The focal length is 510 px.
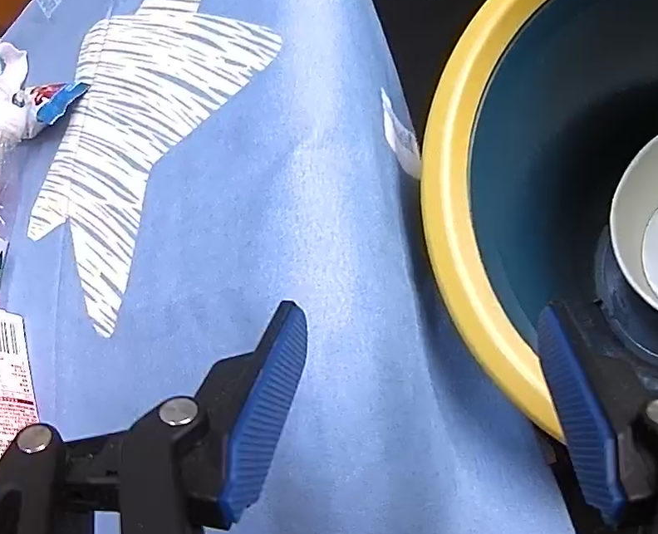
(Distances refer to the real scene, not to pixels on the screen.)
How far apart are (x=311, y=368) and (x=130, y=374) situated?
0.09 metres

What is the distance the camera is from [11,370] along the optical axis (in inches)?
9.61

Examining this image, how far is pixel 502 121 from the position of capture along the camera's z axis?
0.672 ft

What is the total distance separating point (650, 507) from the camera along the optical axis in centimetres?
6.0

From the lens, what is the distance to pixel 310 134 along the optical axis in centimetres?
16.7

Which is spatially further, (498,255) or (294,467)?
(498,255)

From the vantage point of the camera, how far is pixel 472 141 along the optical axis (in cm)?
19.0

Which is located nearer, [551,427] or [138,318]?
[551,427]

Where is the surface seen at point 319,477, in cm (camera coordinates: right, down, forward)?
(-0.5, 5.9, 13.6)

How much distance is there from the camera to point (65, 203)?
0.26m

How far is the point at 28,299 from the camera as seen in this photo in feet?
0.88

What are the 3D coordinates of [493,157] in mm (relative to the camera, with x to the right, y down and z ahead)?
(69, -46, 205)

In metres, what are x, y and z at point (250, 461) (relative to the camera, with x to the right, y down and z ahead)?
(-0.015, 0.034, 0.085)

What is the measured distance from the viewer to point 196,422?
82 millimetres

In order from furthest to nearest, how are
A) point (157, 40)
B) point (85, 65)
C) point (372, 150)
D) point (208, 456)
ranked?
point (85, 65) > point (157, 40) > point (372, 150) > point (208, 456)

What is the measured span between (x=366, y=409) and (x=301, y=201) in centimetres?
6.6

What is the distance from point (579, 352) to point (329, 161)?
0.334 feet

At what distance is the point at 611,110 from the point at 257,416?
239 millimetres

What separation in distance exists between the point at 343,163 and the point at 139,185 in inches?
4.08

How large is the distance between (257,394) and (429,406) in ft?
0.27

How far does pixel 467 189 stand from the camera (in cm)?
18.5

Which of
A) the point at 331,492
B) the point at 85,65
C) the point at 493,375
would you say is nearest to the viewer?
the point at 331,492

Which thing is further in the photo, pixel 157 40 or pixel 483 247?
pixel 157 40
